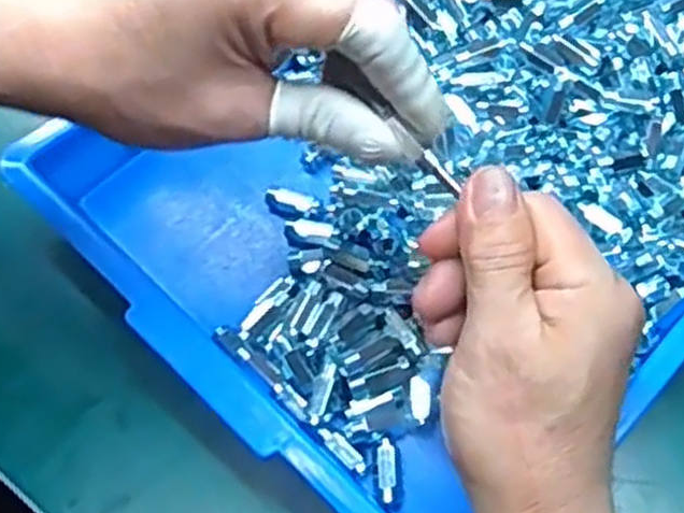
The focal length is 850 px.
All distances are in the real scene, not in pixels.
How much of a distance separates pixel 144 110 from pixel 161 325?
130mm

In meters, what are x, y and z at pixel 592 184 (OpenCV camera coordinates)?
(0.120, -0.034, 0.396)

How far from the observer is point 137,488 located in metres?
0.404

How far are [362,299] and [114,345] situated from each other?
0.121 metres

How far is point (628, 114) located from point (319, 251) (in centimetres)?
16.6

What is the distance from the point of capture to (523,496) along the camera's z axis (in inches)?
10.75

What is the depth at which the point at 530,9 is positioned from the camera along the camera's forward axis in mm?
439

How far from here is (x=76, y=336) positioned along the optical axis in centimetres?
43.6

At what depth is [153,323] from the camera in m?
0.390

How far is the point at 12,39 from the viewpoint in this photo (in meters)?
0.283

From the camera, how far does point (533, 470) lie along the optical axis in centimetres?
27.1

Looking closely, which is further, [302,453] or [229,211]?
[229,211]

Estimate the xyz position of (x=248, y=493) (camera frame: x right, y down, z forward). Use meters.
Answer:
(-0.038, 0.103, 0.394)

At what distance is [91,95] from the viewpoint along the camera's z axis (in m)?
0.286

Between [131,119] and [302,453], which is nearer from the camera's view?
[131,119]

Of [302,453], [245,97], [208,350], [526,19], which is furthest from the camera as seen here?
[526,19]

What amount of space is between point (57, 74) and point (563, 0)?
0.873ft

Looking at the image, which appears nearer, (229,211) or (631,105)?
(631,105)

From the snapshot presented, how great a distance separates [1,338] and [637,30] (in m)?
0.341

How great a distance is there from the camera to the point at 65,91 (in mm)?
287

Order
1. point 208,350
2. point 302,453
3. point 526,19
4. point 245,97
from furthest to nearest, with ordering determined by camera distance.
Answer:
point 526,19 → point 208,350 → point 302,453 → point 245,97

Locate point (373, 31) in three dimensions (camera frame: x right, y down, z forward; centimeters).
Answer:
(1.0, -7.1, 26.9)

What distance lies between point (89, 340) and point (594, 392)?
0.256m
